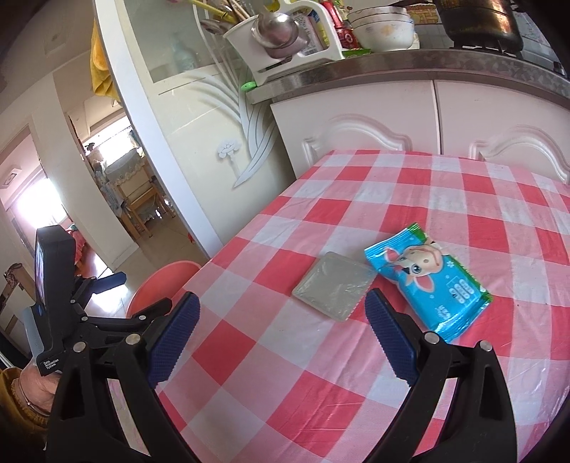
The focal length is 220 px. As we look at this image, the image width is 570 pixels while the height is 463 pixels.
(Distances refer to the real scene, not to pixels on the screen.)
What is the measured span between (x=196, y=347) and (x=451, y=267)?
0.26 m

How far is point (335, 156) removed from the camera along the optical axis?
43.9 cm

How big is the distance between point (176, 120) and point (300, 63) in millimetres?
308

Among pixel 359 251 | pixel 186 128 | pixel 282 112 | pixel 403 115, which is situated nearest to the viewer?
pixel 359 251

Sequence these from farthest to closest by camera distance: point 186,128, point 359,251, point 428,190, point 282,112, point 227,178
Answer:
point 227,178, point 282,112, point 186,128, point 428,190, point 359,251

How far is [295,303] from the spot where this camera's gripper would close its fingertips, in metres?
0.08

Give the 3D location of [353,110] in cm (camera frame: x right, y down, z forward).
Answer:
(14.6, -25.0, 38.0)

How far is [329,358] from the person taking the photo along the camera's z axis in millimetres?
148

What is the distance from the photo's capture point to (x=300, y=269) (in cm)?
23.5

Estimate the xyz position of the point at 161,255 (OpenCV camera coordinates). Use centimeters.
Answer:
(-102.1, 19.9, 164.1)

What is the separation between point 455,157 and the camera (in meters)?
0.29

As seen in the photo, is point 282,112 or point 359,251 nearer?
point 359,251

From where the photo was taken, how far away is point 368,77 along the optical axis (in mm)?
303

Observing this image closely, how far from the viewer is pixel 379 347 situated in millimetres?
139

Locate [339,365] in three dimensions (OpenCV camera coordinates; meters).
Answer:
(0.044, 0.102, 0.141)

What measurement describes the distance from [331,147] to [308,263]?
0.34 metres

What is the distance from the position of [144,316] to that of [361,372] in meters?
0.19

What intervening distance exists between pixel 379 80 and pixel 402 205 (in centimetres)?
25.0

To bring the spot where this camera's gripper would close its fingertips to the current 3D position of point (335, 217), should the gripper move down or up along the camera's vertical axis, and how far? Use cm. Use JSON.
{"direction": "up", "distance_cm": 5.6}

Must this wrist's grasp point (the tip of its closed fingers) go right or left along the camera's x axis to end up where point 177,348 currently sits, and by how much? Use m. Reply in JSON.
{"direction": "left", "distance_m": 0.048}

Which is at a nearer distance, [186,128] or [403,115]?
[403,115]

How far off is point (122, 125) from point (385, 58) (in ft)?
17.55

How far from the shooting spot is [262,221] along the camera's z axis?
13.32 inches

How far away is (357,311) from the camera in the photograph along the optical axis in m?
0.17

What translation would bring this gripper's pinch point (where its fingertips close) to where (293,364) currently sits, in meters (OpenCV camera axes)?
(0.008, 0.071, 0.026)

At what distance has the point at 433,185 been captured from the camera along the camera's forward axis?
257 mm

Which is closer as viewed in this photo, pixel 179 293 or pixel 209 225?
pixel 179 293
